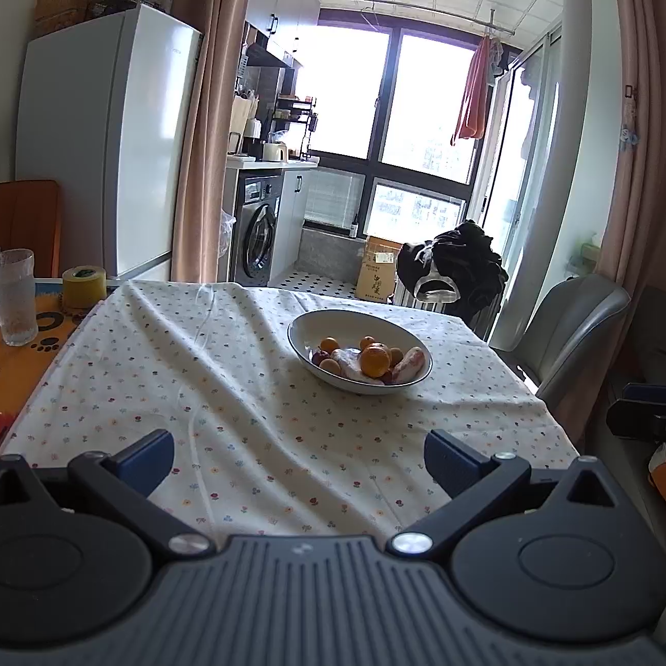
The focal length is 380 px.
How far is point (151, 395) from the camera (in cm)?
40.8
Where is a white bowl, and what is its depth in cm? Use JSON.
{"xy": [349, 327], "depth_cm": 59.8}
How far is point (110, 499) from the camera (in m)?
0.070
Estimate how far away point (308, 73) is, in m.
2.563
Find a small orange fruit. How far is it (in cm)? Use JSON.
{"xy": [374, 359], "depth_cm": 47.2}
